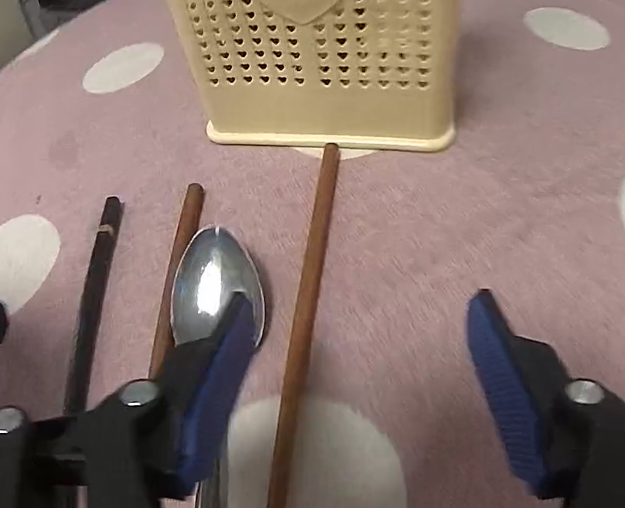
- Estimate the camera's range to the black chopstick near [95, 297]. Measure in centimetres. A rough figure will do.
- around 20 cm
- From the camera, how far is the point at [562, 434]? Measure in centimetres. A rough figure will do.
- around 7 cm
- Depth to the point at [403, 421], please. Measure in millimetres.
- around 152 mm
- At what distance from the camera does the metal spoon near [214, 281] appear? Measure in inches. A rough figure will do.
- around 7 in
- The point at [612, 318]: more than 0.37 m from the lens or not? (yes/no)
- no
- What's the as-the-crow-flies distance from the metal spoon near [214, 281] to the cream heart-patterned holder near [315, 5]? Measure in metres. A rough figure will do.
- around 0.12 m
